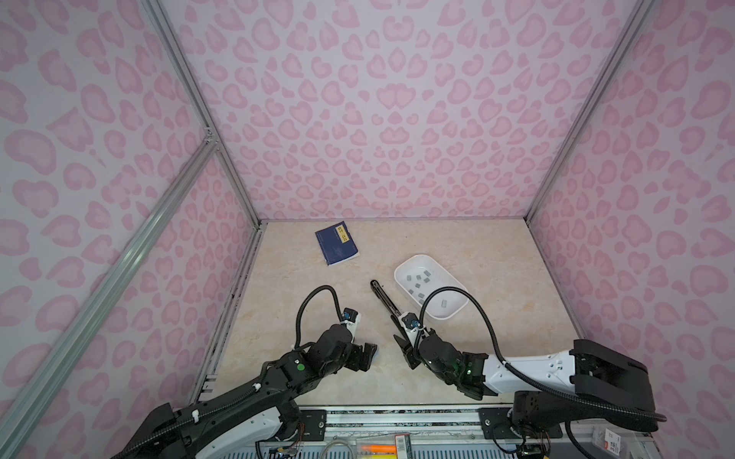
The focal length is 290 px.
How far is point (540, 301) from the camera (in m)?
0.98
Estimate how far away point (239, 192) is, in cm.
112.5
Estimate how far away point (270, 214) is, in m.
1.25
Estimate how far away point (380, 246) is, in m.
1.15
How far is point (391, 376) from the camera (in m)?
0.83
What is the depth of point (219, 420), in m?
0.47
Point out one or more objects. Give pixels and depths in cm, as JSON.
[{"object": "aluminium base rail", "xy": [469, 418], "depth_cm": 76.5}]
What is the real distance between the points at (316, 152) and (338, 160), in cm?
8.2
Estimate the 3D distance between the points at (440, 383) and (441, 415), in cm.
7.8
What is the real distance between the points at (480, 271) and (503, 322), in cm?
20.2
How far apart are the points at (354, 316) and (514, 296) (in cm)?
59.8
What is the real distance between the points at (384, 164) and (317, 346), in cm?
70.3
